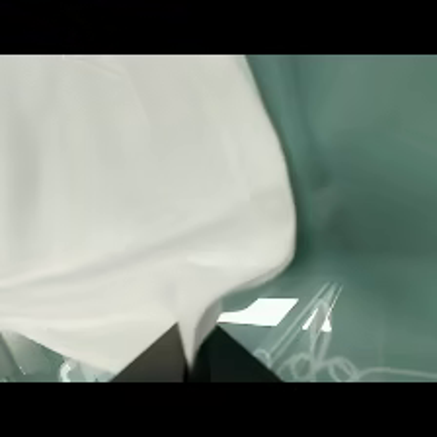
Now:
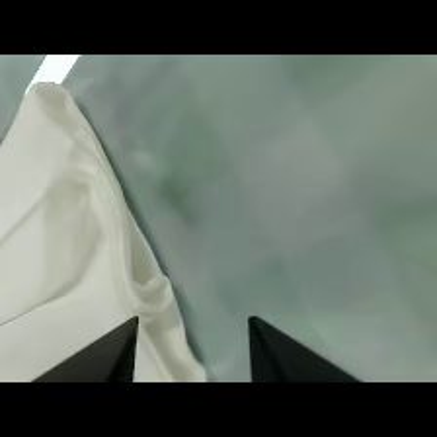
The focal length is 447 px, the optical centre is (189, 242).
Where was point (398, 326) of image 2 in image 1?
out of view
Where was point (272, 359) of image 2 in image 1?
on the gripper
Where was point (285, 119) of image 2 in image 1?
out of view
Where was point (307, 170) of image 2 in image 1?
out of view
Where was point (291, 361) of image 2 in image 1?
on the gripper
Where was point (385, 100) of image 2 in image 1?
out of view
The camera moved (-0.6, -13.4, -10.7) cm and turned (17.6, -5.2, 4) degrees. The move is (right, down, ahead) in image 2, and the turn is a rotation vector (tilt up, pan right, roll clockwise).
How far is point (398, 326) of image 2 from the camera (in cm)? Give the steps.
Match in image 1: out of view, so can't triangulate
Depth ≈ 17.2 cm
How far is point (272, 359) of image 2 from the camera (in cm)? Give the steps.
Match in image 1: it moves with the camera, so can't triangulate
Depth ≈ 15.9 cm
